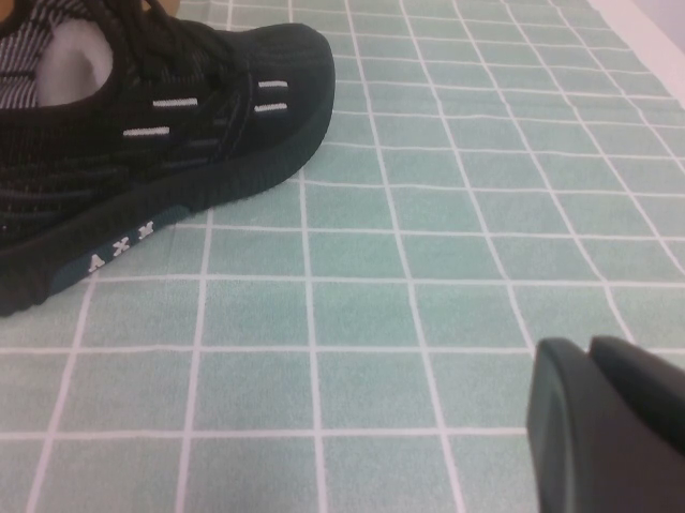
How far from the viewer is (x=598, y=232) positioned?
0.349 m

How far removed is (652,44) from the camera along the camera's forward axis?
0.537 m

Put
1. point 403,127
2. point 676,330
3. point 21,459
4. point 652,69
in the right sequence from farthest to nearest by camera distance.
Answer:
point 652,69
point 403,127
point 676,330
point 21,459

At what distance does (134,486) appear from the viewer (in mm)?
222

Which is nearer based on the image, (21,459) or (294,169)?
(21,459)

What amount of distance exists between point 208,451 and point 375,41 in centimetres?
35.6

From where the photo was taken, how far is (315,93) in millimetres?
346

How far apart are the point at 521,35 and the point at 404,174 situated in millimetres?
226

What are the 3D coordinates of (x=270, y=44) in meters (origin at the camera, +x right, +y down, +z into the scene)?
(-0.037, -0.108, 0.336)

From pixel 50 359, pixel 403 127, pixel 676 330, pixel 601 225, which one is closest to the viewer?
pixel 50 359

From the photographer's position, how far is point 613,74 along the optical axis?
48.9cm

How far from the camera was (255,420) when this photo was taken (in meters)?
0.245

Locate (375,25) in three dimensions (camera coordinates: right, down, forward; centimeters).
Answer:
(2.6, -18.1, 51.4)

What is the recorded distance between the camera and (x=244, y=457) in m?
0.233

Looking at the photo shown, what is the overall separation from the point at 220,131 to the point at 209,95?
0.017 meters

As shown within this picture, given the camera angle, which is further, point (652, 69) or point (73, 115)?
point (652, 69)

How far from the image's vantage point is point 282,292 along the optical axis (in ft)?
0.967

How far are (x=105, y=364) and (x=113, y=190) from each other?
0.078 meters

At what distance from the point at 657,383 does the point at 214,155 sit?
0.822ft

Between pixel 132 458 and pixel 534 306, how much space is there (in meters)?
0.185

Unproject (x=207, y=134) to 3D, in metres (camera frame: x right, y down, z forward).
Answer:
(-0.063, -0.057, 0.305)

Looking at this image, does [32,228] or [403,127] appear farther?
[403,127]

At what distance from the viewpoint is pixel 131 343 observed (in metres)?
0.266
